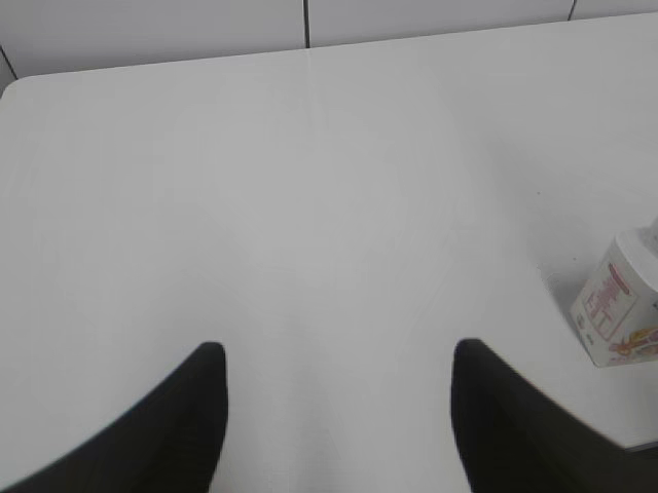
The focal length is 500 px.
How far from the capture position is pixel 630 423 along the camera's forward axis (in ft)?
1.137

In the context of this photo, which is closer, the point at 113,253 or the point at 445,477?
the point at 445,477

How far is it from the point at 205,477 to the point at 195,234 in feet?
1.256

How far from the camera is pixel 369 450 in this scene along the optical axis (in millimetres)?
338

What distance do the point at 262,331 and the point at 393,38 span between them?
19.37 inches

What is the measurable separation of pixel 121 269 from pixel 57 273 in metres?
0.055

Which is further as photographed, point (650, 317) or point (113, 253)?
point (113, 253)

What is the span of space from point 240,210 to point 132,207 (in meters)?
0.105

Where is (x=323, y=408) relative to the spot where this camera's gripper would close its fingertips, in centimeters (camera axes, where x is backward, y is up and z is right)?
(-23.7, -9.0, -0.7)

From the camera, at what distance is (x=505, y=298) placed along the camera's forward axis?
417mm

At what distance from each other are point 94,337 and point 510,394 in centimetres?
38.0

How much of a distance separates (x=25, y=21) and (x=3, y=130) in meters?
0.151

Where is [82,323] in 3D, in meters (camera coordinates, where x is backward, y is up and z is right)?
(-0.408, -0.075, -0.197)

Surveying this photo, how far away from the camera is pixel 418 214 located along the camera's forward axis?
483 millimetres

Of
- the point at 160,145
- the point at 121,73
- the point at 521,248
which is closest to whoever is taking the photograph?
the point at 521,248

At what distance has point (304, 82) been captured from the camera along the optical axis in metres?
0.641

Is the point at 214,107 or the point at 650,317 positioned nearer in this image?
the point at 650,317

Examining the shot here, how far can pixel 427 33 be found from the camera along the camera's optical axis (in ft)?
2.352

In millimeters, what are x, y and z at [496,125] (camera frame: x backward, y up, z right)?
(-573, 118, 189)

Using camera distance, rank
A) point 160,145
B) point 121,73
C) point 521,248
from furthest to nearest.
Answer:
1. point 121,73
2. point 160,145
3. point 521,248

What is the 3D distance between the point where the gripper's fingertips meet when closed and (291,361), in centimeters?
27.2

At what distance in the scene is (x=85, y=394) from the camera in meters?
0.368

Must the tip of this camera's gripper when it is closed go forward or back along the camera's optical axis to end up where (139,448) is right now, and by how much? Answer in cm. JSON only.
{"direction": "back", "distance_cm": 4.3}

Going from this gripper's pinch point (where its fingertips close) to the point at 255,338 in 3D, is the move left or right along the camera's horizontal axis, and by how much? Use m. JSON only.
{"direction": "left", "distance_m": 0.060}

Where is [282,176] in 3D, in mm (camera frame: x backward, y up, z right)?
(-523, 56, -48)

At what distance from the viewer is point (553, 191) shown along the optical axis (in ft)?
1.641

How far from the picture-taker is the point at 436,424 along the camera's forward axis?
348 mm
